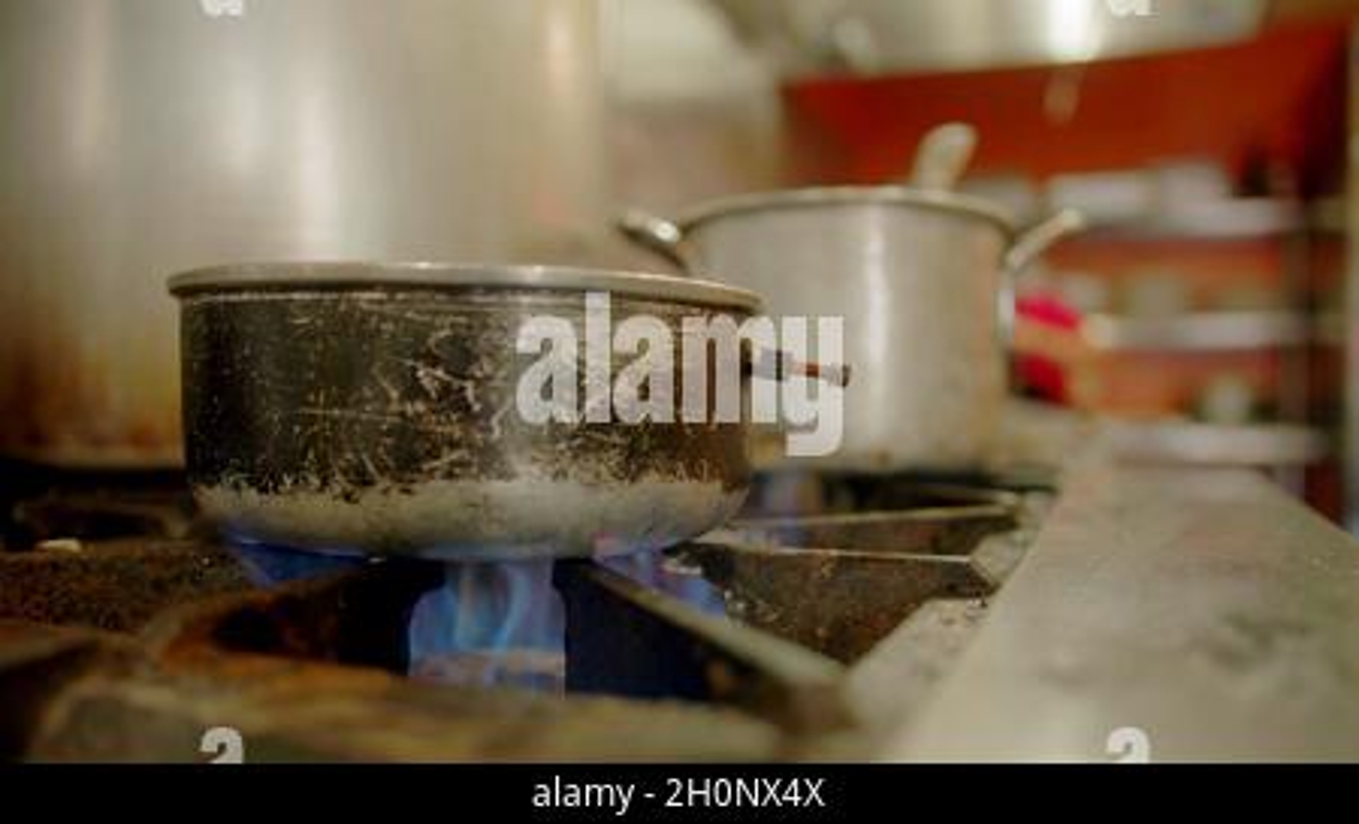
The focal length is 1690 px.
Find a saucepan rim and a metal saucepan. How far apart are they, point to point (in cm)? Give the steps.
Saucepan rim: at (460, 279), depth ≈ 68.0 cm
Metal saucepan: at (436, 415), depth ≈ 68.4 cm
Difference across the image ≈ 5.6 cm
Depth difference = 68.4 − 68.0 = 0.4 cm
Straight-line distance = √(difference across the image² + depth difference²) = √(5.6² + 0.4²) = 5.6 cm
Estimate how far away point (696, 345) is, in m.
0.73
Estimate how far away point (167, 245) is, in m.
0.94
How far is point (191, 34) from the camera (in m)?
0.94
